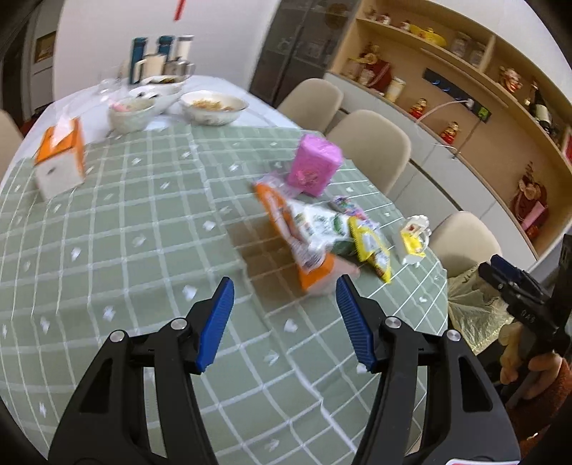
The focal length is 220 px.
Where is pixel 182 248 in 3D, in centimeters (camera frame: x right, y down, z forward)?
(-12.7, 2.6, 25.2)

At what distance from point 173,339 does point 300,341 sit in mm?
196

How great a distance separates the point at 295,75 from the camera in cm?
137.8

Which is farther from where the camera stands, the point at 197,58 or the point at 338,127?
the point at 197,58

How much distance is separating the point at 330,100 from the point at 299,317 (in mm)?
1234

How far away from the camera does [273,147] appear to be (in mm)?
503

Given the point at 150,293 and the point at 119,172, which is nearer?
the point at 150,293

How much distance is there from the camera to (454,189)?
2.749 ft

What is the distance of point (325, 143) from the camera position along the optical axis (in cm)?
37.6

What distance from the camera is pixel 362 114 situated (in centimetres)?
93.2

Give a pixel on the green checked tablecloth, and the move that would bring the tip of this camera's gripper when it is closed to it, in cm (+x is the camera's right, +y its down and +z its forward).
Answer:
(125, 222), offset (-21.7, -4.2, 11.3)

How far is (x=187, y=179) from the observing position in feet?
1.095

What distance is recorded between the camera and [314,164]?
0.362 m

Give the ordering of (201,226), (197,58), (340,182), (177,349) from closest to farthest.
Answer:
(177,349) < (201,226) < (340,182) < (197,58)

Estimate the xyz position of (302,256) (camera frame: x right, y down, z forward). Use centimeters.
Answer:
(1.8, 2.8, 21.3)

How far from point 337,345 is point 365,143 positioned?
958mm

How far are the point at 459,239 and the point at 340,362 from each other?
0.517 metres

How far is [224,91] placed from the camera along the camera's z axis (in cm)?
74.8
